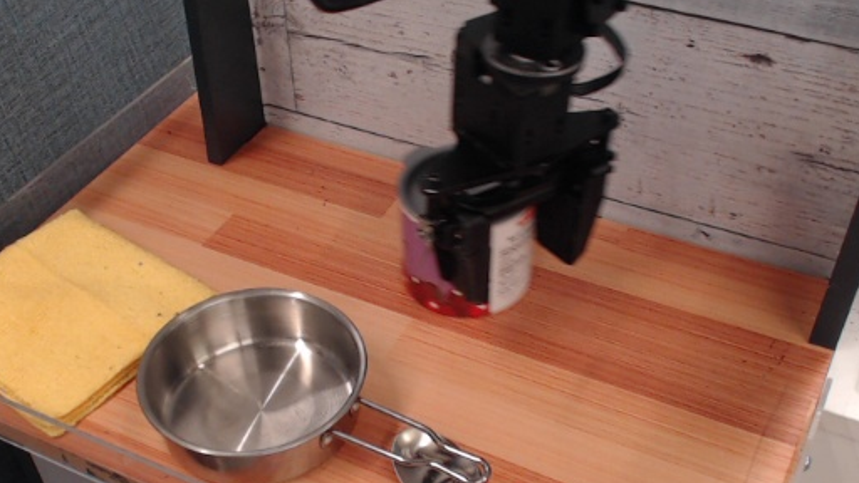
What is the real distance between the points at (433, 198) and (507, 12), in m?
0.08
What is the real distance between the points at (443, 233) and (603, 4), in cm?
11.0
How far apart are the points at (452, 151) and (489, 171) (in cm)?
2.0
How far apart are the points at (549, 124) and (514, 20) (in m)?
0.05
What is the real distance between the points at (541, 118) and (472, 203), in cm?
4.5
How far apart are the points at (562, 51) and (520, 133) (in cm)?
3.7
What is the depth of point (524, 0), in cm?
37.9
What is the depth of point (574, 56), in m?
0.39
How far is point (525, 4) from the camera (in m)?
0.38
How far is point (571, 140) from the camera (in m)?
0.43
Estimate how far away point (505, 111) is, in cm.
40.7
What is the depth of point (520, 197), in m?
0.44
